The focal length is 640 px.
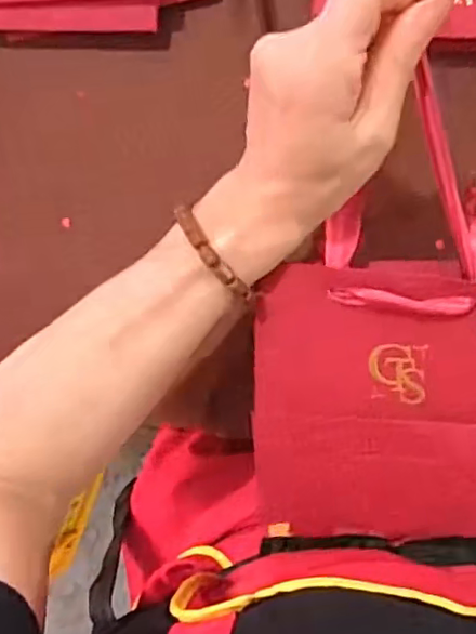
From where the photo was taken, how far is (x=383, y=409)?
30.6cm

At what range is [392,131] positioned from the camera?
0.251 meters

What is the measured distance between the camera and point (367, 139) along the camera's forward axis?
0.247 m

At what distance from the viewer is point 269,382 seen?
312mm

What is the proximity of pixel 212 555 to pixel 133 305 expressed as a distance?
18.8 cm

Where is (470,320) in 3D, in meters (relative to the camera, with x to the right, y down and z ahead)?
(0.105, 0.001, 0.283)

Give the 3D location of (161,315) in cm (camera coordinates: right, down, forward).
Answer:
(-3.3, -0.1, 28.6)

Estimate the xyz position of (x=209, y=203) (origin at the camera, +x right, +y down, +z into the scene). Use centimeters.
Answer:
(-1.3, -5.3, 29.6)

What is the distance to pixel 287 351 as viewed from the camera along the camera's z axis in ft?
1.007

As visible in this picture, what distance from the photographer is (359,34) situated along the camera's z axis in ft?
0.745

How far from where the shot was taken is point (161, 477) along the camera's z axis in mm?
457

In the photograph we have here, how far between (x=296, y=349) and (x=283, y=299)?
0.084ft

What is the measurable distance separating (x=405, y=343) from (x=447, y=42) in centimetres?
19.2

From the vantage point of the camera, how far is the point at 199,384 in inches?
17.23

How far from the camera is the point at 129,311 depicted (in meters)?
0.287

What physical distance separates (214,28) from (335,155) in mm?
201

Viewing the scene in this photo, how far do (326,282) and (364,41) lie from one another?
0.109 metres
